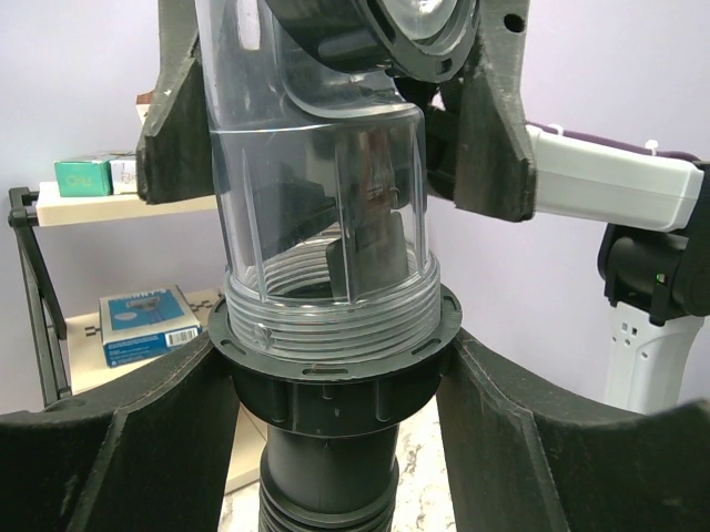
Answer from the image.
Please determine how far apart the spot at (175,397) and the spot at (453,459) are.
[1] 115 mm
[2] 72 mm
2

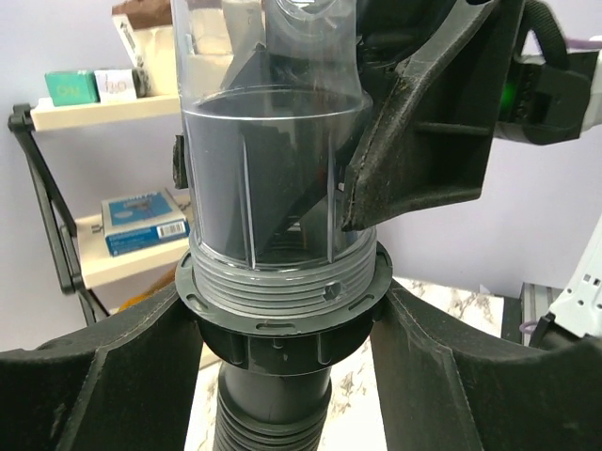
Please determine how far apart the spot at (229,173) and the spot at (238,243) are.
19 mm

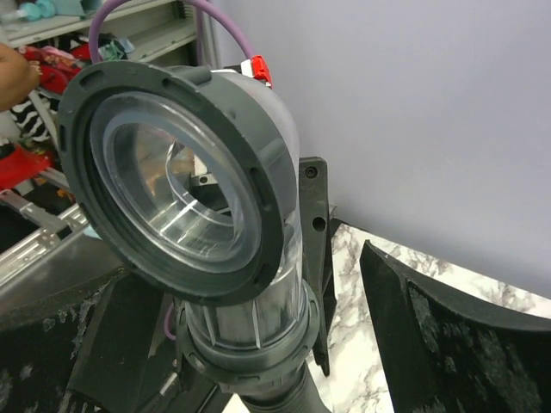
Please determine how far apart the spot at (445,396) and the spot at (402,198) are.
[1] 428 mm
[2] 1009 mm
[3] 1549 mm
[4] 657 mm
4

